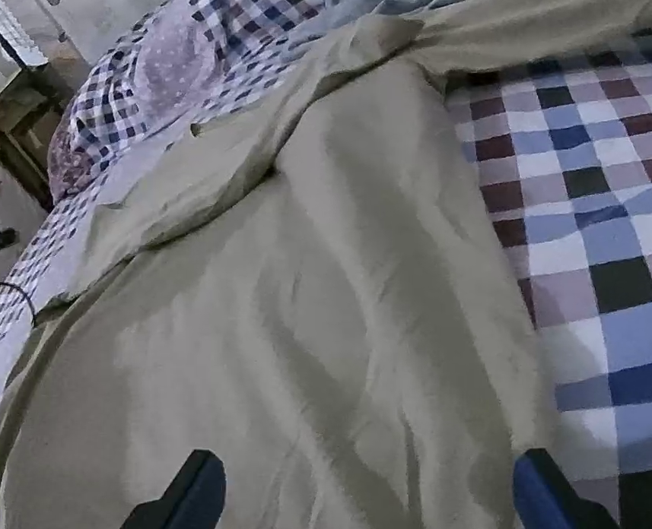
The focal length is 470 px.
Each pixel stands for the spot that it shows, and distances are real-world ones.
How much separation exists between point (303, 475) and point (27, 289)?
81.4cm

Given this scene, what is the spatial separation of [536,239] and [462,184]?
2.26 inches

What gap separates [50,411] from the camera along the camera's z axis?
0.333m

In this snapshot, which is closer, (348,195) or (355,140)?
(348,195)

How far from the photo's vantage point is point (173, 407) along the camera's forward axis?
0.239 m

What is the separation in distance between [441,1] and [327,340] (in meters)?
0.434

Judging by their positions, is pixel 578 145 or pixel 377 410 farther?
pixel 578 145

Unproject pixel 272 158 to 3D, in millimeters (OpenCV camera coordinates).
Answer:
(-45, -89, 382)

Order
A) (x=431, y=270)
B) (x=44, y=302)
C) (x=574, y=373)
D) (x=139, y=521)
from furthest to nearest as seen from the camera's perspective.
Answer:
(x=44, y=302), (x=431, y=270), (x=574, y=373), (x=139, y=521)

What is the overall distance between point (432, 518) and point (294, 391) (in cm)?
8.5

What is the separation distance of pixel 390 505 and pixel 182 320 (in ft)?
0.658

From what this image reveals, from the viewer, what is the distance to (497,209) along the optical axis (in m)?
0.243

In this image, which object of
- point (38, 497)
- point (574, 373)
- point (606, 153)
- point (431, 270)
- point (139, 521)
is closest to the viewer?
point (139, 521)

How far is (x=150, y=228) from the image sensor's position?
473 millimetres

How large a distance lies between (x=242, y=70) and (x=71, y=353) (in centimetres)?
62.8

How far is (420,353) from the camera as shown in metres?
0.168

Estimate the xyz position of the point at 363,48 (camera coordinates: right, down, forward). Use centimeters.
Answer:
(2.6, -17.3, 34.4)

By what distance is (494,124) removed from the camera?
29.7 centimetres

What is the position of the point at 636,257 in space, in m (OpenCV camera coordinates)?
(0.123, -0.007, 0.159)

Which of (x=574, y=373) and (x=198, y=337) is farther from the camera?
(x=198, y=337)

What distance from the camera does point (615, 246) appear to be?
0.548 ft

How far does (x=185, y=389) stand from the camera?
243 mm

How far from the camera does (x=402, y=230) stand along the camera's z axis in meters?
0.226
